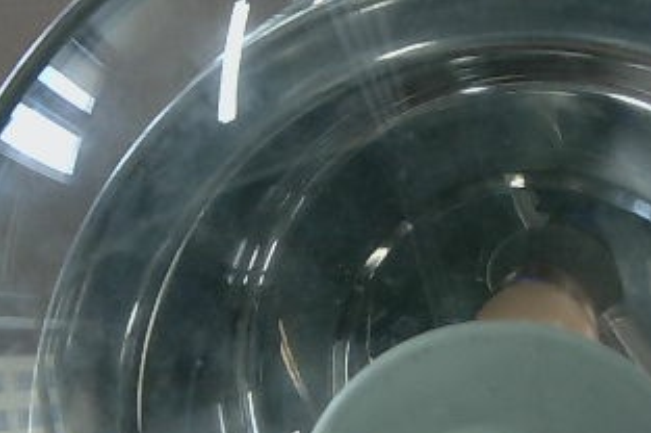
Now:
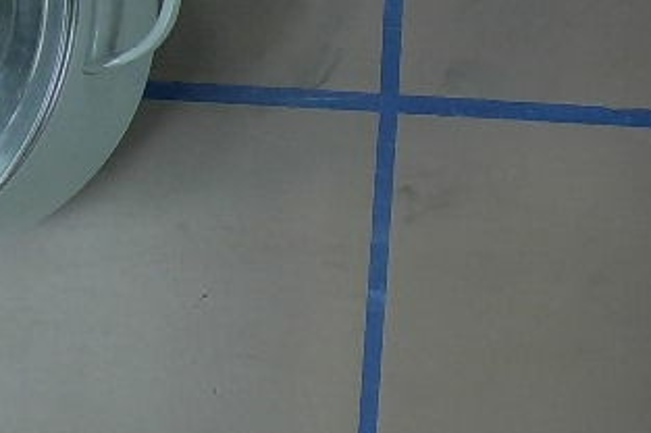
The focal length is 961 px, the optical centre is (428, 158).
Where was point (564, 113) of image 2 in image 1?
out of view
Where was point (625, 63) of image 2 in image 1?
out of view
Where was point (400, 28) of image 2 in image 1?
out of view
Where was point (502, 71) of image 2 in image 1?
out of view
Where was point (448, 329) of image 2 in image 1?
out of view
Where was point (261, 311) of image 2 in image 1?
out of view
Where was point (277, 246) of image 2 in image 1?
out of view
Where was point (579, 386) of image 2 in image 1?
out of view
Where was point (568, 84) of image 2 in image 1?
out of view
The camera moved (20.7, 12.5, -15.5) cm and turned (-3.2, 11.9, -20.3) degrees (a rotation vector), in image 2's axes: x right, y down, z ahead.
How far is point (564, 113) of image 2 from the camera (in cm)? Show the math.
Match in image 1: out of view, so can't triangulate
Depth by eye ~ 51.5 cm
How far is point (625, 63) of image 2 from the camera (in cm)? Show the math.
Match in image 1: out of view, so can't triangulate
Depth by eye ~ 51.4 cm
